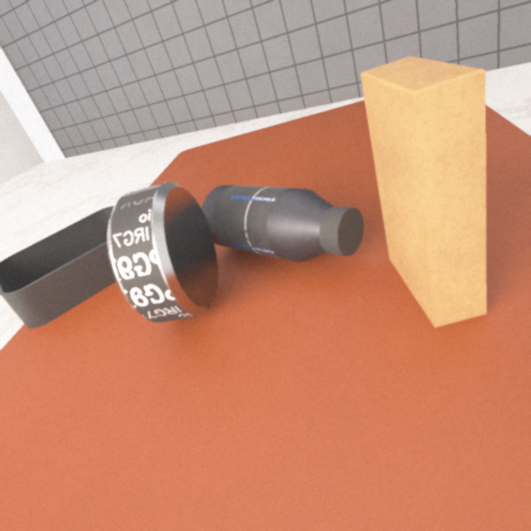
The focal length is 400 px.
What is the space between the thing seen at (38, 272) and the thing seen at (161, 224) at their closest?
0.059 m
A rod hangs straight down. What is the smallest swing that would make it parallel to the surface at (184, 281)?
0°
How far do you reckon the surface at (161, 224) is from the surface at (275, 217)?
0.074 m
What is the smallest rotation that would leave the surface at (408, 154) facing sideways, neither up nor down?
0°
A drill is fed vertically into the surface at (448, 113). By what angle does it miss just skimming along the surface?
0°
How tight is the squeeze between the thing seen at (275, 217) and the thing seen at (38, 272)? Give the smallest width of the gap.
0.068 m
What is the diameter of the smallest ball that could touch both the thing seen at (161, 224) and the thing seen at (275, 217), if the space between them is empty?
0.008 m
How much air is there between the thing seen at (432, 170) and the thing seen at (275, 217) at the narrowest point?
0.017 m
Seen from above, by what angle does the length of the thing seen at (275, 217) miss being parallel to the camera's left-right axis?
41°
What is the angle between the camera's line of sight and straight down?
59°
